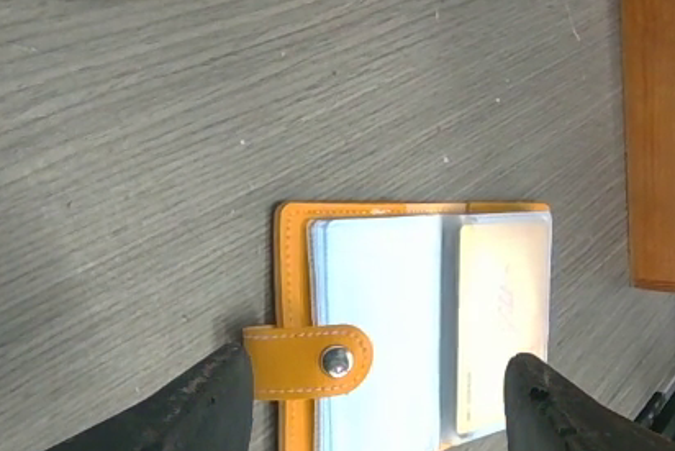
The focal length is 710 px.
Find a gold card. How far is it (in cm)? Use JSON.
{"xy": [505, 240], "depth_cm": 29.4}
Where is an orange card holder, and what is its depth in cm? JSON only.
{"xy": [287, 346], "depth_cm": 21.0}
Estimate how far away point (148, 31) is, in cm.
19.0
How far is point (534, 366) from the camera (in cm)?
12.7
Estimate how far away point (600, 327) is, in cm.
40.1
